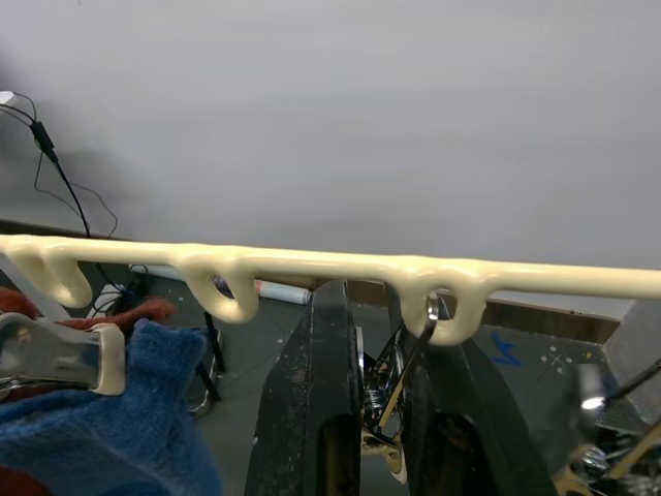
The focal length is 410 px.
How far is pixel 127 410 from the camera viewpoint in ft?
0.349

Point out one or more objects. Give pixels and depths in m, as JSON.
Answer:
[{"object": "small metal clip", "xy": [398, 388], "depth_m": 0.075}]

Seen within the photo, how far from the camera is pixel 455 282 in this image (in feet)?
0.216

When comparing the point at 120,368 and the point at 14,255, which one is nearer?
the point at 14,255

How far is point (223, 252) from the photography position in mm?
75

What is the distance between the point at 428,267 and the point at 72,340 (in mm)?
82

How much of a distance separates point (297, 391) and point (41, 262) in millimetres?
57

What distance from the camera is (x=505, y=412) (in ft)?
0.209

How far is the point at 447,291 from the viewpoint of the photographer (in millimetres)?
68

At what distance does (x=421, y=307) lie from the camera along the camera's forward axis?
69 millimetres

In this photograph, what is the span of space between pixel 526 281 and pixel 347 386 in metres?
0.033

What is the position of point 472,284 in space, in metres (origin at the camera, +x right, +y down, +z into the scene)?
(0.023, 0.006, 0.065)

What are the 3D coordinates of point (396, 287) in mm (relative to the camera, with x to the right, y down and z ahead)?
(12, 7, 70)

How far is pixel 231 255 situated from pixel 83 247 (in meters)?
0.037

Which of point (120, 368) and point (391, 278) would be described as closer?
point (391, 278)

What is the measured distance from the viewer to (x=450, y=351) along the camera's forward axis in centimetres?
7.1

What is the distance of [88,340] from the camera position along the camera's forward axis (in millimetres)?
95
